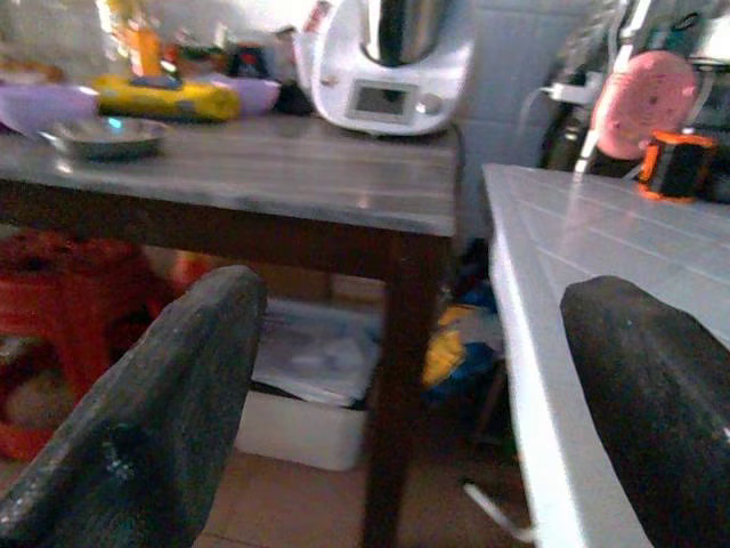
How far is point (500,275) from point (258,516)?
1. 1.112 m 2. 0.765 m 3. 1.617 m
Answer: 2. 0.765 m
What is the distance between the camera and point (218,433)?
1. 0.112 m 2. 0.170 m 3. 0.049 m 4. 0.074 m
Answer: 4. 0.074 m
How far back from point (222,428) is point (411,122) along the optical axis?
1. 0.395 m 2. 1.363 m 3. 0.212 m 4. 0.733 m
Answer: 4. 0.733 m
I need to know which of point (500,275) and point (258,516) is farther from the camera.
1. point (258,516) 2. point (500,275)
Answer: 1. point (258,516)
